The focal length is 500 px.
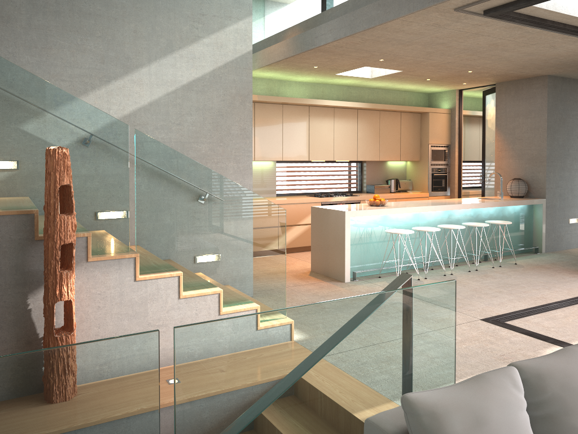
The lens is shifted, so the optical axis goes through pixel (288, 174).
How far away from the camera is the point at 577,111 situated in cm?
870

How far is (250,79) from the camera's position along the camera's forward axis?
18.2ft

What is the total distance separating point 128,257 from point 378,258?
13.2 ft

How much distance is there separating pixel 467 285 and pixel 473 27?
10.0 feet

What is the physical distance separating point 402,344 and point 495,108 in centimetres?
837

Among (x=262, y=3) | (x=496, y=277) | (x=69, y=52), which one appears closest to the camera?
(x=69, y=52)

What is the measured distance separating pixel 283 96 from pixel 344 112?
114 cm

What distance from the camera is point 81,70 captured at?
4.68m

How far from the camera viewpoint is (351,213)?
6.30m

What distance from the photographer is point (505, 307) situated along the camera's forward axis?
17.1 feet

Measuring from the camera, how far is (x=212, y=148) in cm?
535

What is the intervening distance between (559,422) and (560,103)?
8068mm

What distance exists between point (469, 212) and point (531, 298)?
7.30 ft

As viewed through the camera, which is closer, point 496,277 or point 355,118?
point 496,277

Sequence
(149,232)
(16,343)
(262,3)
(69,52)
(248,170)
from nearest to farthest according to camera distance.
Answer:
(16,343) → (149,232) → (69,52) → (248,170) → (262,3)

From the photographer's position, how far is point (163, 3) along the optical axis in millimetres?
5050

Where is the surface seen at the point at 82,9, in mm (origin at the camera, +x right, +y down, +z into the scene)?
(-1937, -1550, 4671)

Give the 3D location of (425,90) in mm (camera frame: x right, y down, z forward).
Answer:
(2748, -1704, 10014)

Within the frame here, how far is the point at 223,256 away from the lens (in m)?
4.01

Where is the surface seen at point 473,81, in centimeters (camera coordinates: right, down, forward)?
(328, -167, 888)

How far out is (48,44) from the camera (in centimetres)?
454

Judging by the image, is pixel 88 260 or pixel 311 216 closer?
pixel 88 260
